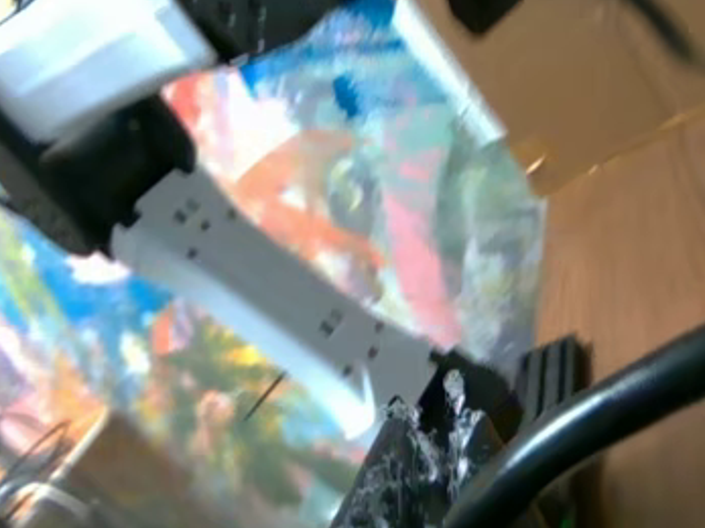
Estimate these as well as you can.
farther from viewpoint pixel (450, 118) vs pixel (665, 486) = Pixel (450, 118)
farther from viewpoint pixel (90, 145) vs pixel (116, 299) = Pixel (116, 299)
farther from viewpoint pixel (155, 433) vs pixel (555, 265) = Pixel (155, 433)
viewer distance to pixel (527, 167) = 36 inches
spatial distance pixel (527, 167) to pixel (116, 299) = 32 inches
